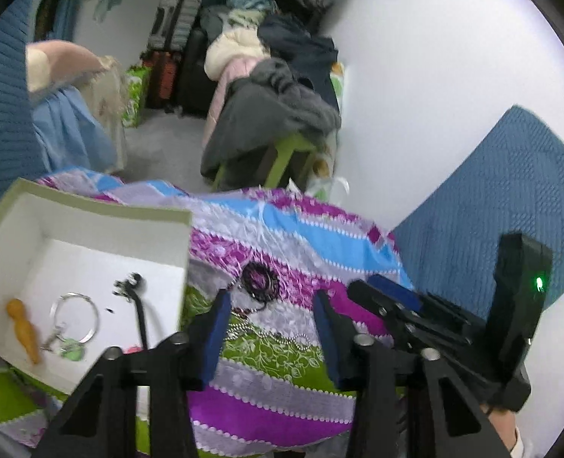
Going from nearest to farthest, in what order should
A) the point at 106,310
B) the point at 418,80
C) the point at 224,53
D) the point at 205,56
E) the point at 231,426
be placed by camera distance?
the point at 231,426
the point at 106,310
the point at 418,80
the point at 224,53
the point at 205,56

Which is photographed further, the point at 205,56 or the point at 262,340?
the point at 205,56

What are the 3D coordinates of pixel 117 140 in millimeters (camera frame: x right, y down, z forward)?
(-566, -313, 615)

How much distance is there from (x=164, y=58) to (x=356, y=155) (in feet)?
4.235

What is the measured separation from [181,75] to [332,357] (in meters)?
1.572

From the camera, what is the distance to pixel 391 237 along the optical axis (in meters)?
0.485

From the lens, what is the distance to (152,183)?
1.157 ft

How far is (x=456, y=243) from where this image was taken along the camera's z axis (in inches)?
14.59

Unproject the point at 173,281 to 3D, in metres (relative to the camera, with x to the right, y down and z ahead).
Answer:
(-0.133, 0.065, 0.260)

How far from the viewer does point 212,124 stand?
101.5 centimetres

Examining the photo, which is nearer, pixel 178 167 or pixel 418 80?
pixel 418 80

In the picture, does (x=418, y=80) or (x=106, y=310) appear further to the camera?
(x=418, y=80)

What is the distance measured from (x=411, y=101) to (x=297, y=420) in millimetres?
787

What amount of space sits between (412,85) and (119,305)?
85.5 centimetres

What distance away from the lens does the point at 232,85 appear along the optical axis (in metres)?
0.745

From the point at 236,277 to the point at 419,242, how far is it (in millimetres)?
393

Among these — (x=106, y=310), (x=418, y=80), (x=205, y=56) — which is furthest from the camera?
(x=205, y=56)

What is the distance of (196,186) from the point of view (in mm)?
981

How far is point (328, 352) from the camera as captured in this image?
0.083m

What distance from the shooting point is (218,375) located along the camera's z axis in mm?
209

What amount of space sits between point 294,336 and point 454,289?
33.3cm

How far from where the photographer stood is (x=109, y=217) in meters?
0.188

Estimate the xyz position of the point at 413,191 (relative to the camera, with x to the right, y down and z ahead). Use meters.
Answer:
(0.353, -0.101, 0.547)
